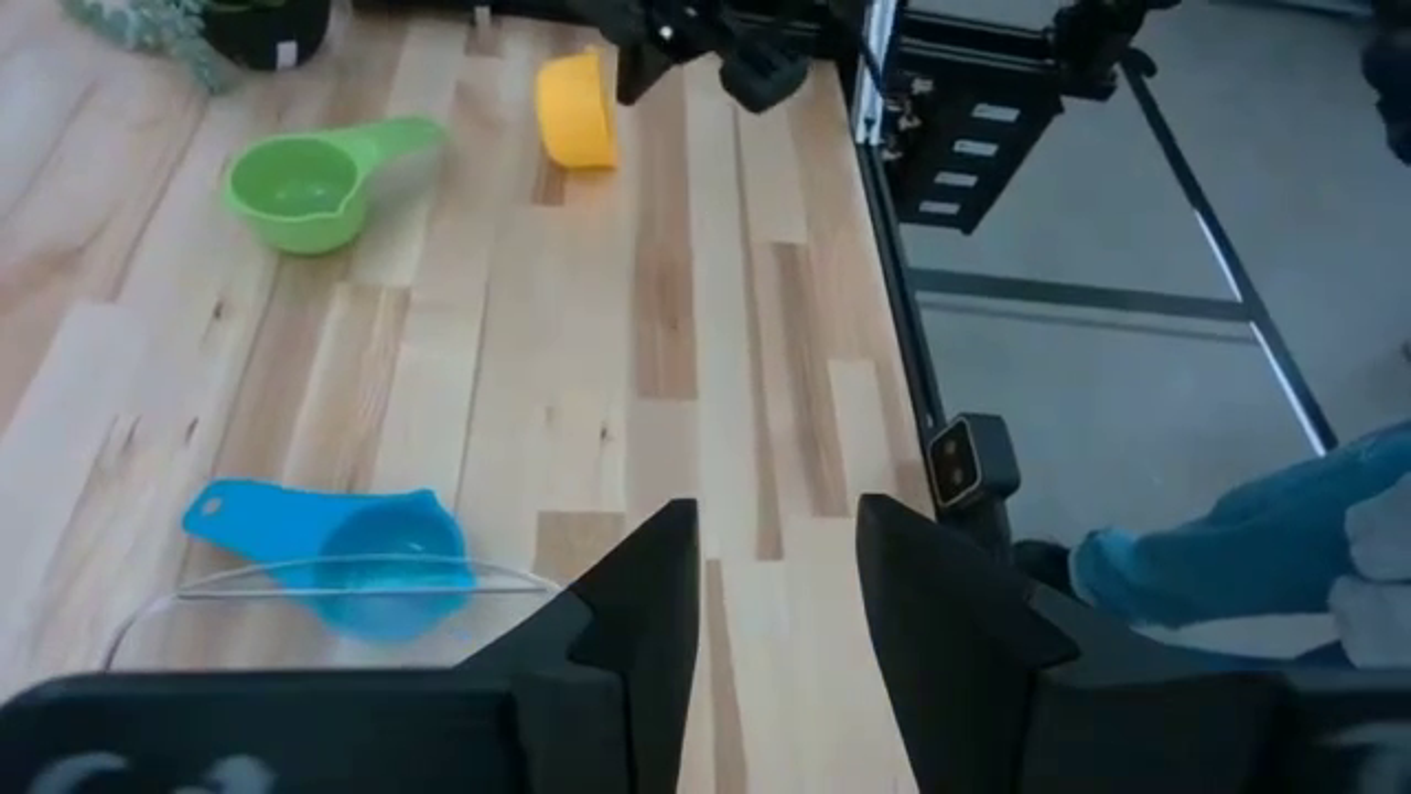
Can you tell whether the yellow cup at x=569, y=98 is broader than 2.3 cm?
yes
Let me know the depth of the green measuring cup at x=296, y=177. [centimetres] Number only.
44.3
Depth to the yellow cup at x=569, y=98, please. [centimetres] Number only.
47.1
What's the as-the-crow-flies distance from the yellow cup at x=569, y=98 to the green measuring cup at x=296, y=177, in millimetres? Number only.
179
